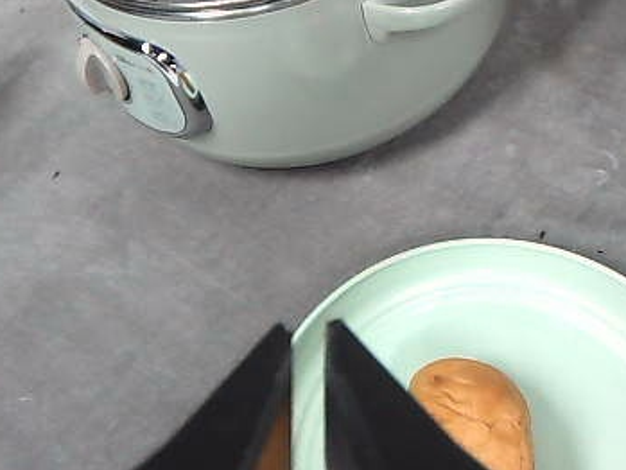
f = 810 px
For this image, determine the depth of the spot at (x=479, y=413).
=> 319 millimetres
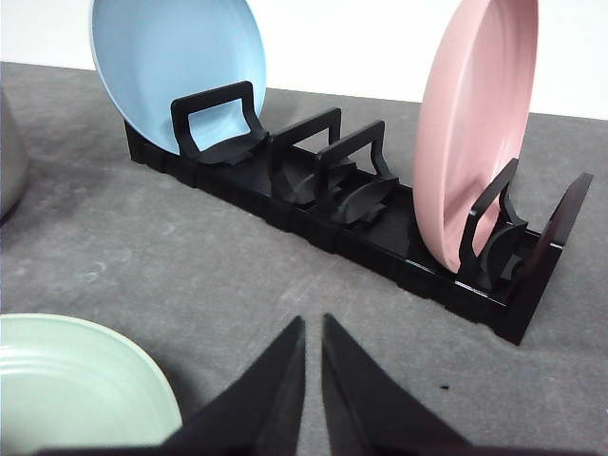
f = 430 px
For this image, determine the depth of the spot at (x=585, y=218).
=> 411 millimetres
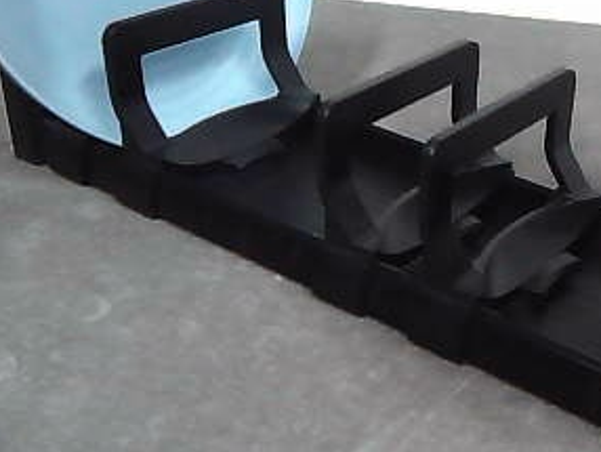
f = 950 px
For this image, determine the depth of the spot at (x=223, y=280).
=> 384 millimetres
